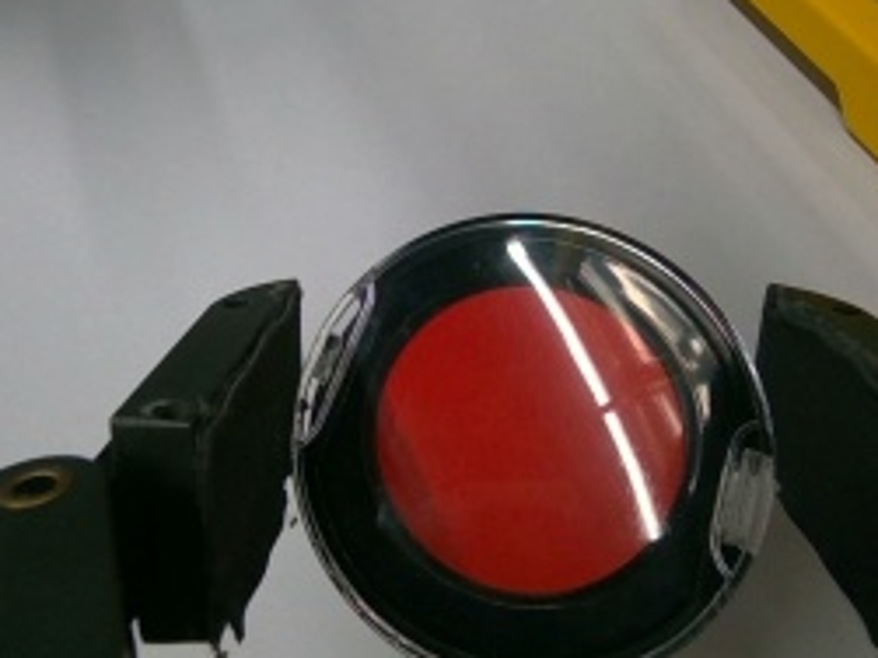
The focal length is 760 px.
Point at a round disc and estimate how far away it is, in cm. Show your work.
Pixel: (529, 442)
Opposite edges: (295, 453), (767, 453)
Apparent size = 767 - 295 = 472 px
True size ~ 5.1 cm
Distance = focal length * true size / apparent size = 760 * 5.1 / 472 = 8.2 cm
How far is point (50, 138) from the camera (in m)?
0.223
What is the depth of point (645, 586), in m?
0.078
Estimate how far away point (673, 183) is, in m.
0.197
